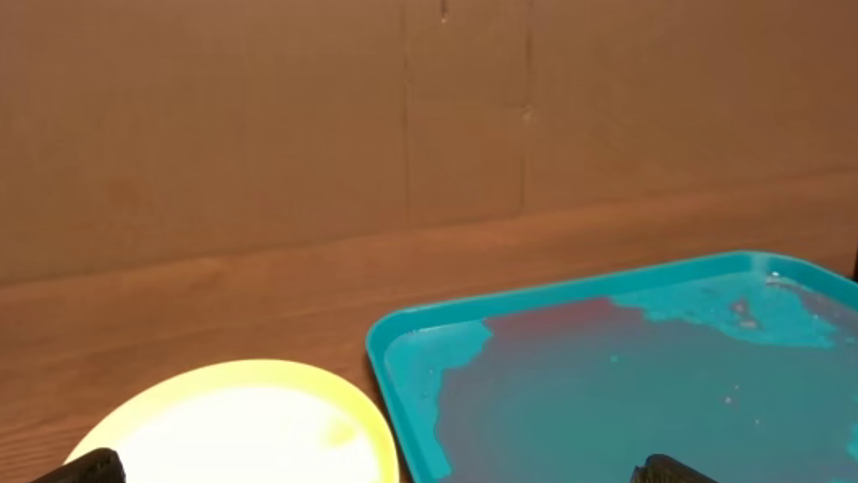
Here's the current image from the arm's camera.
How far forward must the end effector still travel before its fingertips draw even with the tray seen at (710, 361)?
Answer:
~250 millimetres.
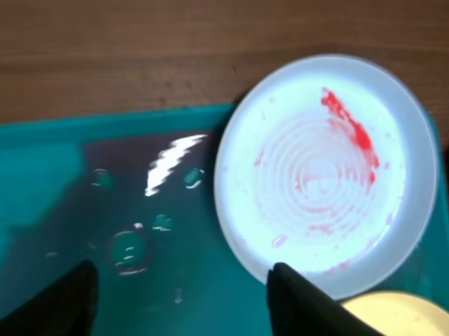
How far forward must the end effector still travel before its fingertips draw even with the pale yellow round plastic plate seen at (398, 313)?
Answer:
~105 millimetres.
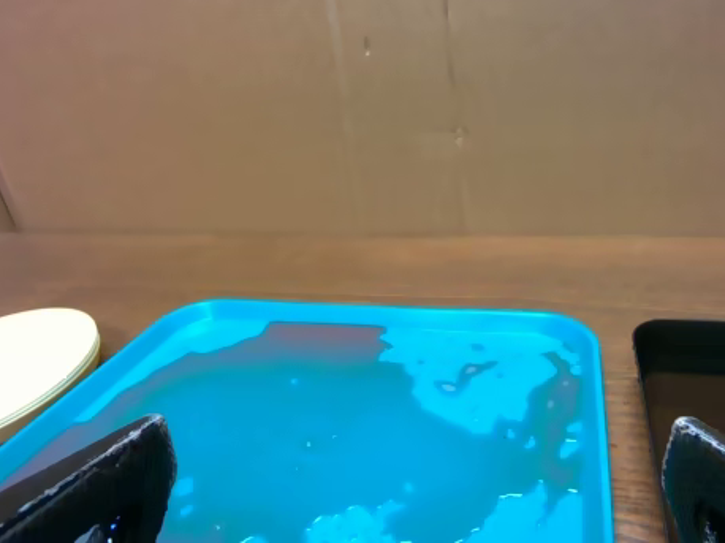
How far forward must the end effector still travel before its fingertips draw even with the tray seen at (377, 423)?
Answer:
~207 millimetres.
